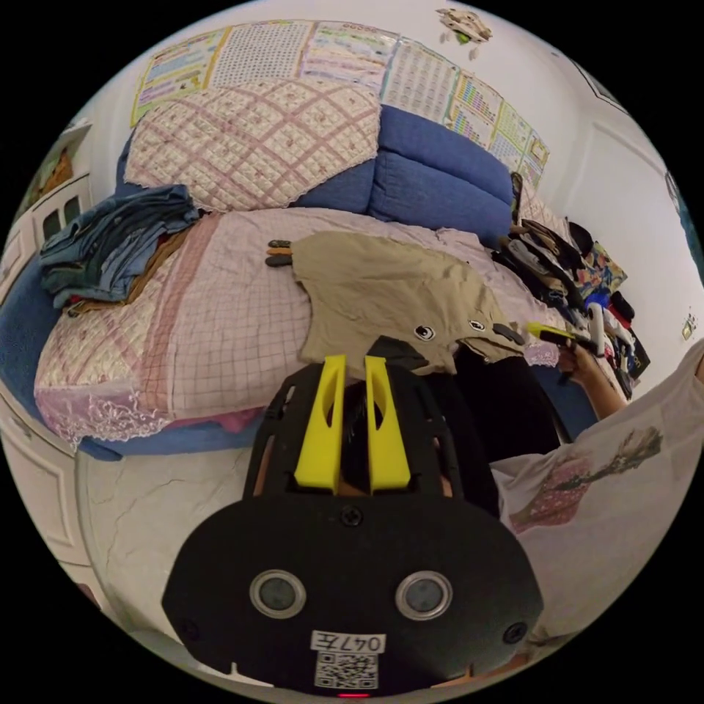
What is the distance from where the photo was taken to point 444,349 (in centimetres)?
39.2

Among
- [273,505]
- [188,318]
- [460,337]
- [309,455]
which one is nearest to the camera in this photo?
[273,505]

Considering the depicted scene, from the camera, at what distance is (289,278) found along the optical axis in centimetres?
43.5

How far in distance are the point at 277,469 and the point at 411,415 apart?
0.056m

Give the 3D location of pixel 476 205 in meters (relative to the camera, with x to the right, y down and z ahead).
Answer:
(0.734, -0.921, 0.929)

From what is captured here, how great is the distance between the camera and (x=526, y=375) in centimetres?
40.9

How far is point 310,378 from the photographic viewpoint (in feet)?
0.329

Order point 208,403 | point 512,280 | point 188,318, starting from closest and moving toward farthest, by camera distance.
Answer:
1. point 208,403
2. point 188,318
3. point 512,280

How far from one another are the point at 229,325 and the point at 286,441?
335 millimetres

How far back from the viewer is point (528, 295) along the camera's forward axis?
2.573 feet

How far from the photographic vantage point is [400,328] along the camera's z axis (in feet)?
1.350

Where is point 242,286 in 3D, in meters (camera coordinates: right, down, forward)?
(-0.245, -0.151, 0.389)

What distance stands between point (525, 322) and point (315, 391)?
869 mm

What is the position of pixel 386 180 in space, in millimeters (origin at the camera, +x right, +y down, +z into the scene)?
(144, -847, 769)

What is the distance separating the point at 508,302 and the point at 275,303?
816 millimetres

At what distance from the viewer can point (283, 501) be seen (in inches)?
1.93

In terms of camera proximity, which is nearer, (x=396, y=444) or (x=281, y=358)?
(x=396, y=444)

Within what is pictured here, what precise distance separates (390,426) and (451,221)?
4.240 feet

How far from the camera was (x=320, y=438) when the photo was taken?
74mm

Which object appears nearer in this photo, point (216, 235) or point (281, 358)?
point (281, 358)

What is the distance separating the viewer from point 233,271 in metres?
0.413

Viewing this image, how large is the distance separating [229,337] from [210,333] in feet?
0.131
